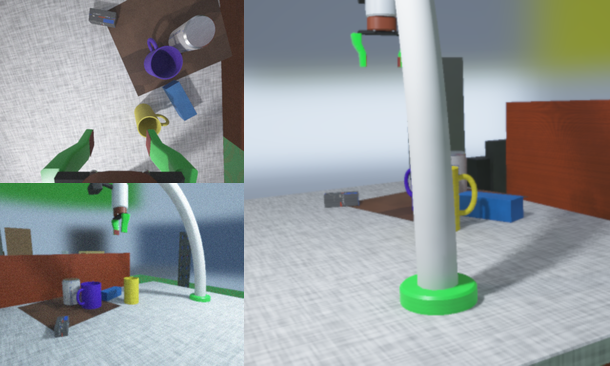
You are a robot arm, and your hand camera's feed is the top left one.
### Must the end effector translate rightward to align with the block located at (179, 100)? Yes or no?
yes

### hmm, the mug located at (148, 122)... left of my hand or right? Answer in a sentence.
To line up with the mug located at (148, 122), the gripper must shift right.

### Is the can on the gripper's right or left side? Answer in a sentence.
From the hand's current position, the can is to the right.

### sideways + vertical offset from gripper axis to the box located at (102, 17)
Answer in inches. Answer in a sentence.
The in-plane displacement between the gripper axis and the box located at (102, 17) amounts to 2.0 inches to the left and 8.3 inches up.

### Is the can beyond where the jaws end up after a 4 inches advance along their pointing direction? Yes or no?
yes

